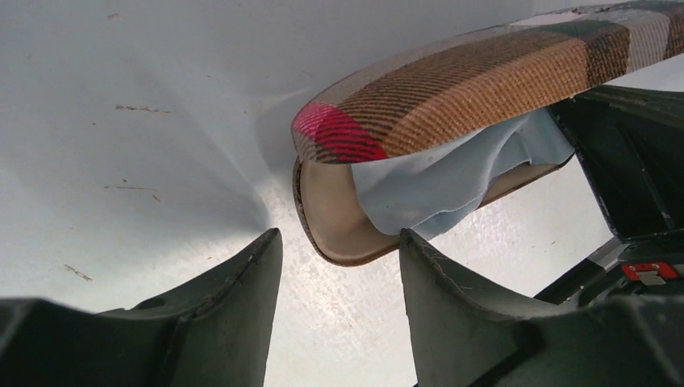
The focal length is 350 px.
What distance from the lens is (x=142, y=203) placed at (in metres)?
0.126

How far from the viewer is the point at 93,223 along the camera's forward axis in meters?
0.121

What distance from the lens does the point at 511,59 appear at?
8.6 cm

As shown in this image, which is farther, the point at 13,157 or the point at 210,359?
the point at 13,157

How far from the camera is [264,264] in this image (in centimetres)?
11.2

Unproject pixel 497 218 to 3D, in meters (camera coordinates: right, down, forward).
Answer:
(0.100, 0.016, 0.226)

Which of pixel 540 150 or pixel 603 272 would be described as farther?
pixel 603 272

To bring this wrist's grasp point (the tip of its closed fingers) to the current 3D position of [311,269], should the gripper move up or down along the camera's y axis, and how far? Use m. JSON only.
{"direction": "down", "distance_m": 0.020}

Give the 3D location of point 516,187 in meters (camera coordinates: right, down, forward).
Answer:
(0.092, -0.004, 0.183)

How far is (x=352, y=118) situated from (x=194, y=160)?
0.228ft

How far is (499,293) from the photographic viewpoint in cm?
7.9

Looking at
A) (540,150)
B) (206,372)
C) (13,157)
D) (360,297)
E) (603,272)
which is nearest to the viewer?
(206,372)

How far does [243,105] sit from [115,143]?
43 mm

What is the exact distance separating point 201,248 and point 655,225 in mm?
196

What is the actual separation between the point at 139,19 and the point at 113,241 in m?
0.078

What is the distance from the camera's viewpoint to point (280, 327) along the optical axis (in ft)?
0.610

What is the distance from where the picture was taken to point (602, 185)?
165 mm

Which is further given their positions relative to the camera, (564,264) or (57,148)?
(564,264)

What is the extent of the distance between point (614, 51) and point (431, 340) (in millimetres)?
89

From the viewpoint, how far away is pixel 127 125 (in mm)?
112

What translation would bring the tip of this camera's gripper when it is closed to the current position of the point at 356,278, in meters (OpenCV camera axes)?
(0.008, 0.029, 0.044)

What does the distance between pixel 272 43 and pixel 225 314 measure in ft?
0.296

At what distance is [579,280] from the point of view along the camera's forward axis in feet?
1.076

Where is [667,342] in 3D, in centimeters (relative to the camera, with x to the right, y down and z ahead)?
(2.9, 1.3, 3.1)

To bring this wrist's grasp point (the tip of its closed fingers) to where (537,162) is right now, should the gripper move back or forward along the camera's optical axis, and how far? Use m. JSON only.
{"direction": "forward", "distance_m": 0.032}

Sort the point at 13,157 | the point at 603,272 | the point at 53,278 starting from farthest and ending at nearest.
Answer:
the point at 603,272
the point at 53,278
the point at 13,157

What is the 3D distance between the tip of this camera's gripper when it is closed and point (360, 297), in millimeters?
69
